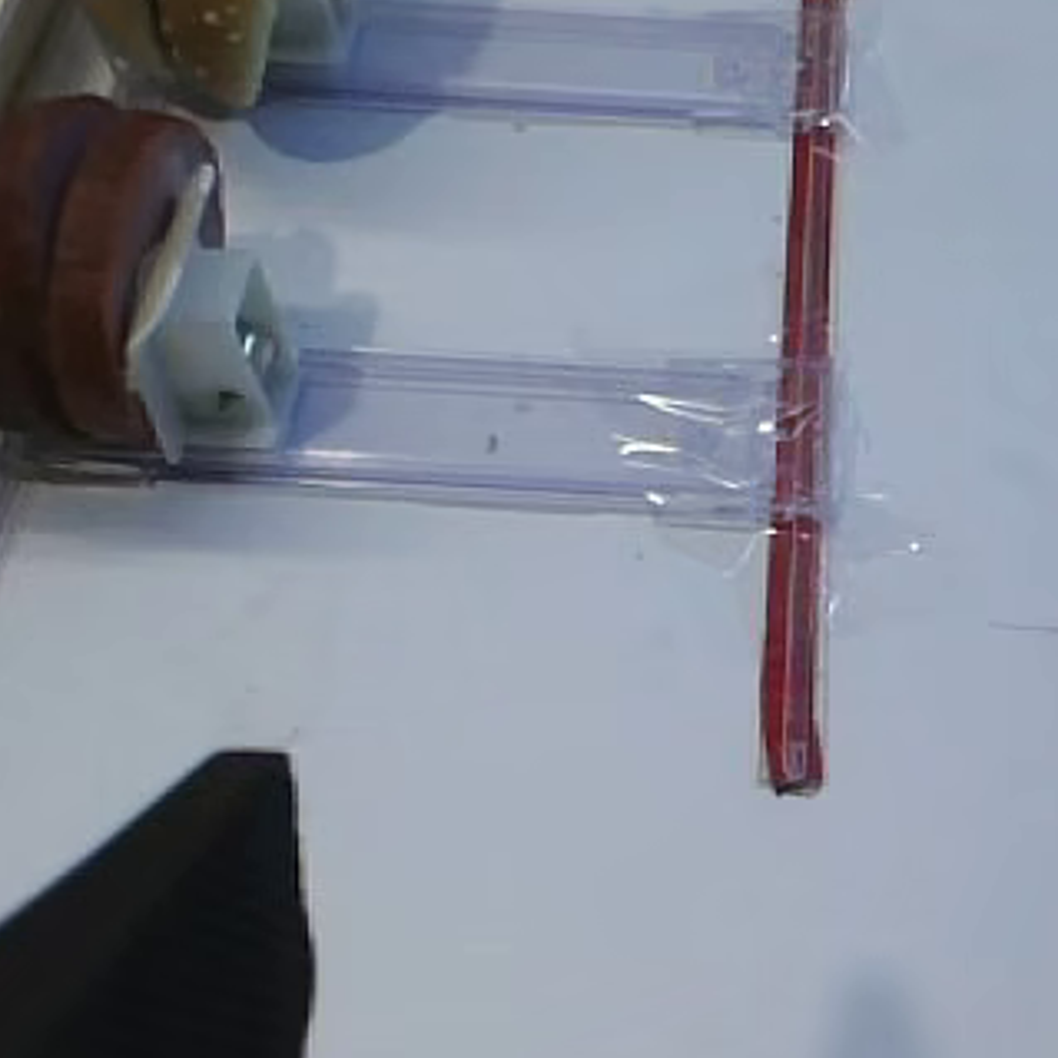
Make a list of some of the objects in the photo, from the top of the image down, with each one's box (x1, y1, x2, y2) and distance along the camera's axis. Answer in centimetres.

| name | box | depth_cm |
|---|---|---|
| clear plastic dispenser tray | [262, 0, 842, 136] | 41.2 |
| brown burger patty | [46, 109, 226, 444] | 29.9 |
| white plastic pusher block | [126, 166, 302, 464] | 31.0 |

